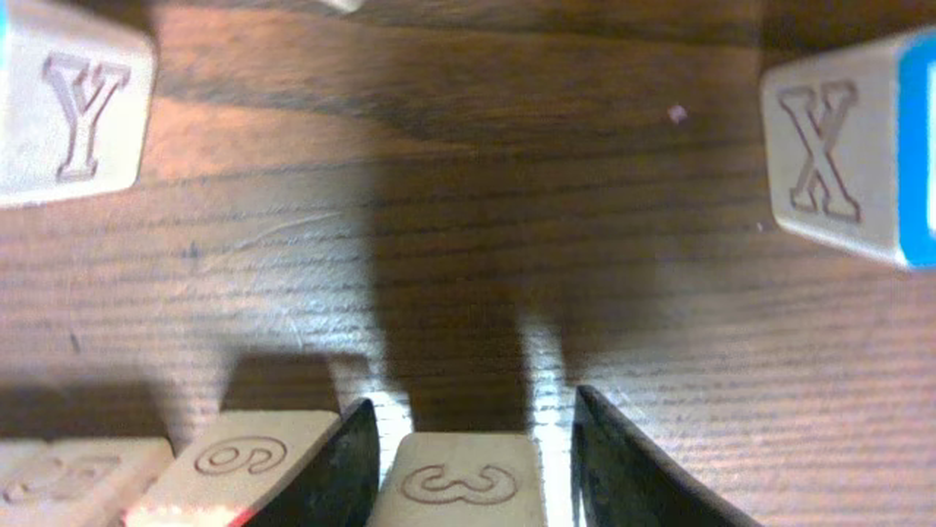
To get the tool pointing straight at the wooden cube at (846, 100), which way do I go and by how much, in mm? Tell me briefly. -> Just 55 millimeters to the right and 64 millimeters up.
From fingertips to the block at (462, 480), what's the distance, in mm? Tell me briefly. -> The gap is 11 millimeters.
Tell me the distance from the camera to the wooden cube at (846, 100). (Unit: mm) Tell me briefly. -> Around 67 millimeters.
